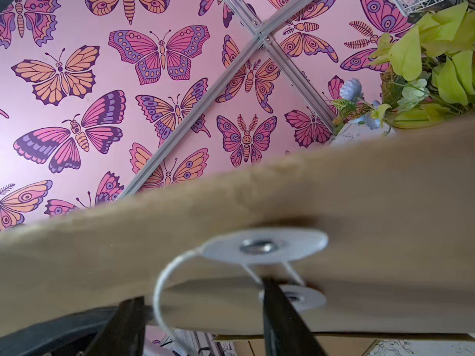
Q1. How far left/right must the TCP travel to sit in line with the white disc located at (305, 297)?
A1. Right: 0.036 m.

